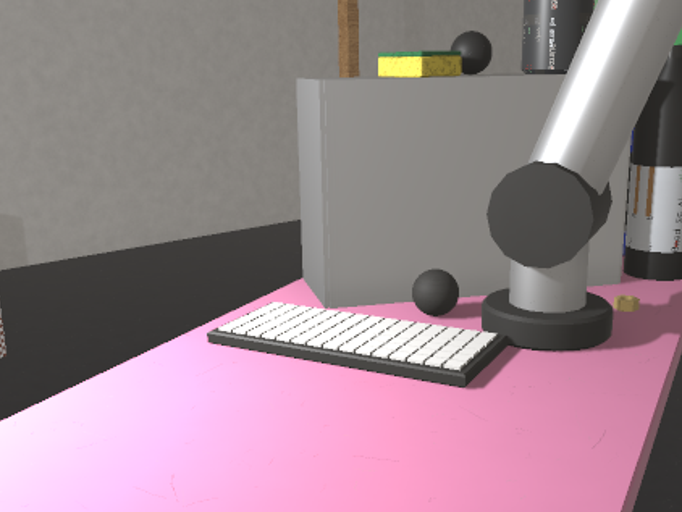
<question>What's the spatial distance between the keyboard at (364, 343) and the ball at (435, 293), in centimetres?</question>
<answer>14.7 cm</answer>
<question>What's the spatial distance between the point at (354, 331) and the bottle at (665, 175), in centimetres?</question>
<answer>50.3 cm</answer>
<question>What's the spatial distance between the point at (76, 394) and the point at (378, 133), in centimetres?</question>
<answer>46.2 cm</answer>
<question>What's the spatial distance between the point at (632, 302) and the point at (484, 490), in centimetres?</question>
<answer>48.8 cm</answer>
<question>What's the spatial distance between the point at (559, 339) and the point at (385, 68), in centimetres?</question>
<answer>43.9 cm</answer>
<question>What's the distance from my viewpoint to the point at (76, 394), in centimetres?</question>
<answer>77.1 cm</answer>
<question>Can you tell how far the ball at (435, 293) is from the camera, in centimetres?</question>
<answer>95.8 cm</answer>
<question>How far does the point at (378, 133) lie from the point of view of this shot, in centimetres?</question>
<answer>99.3 cm</answer>
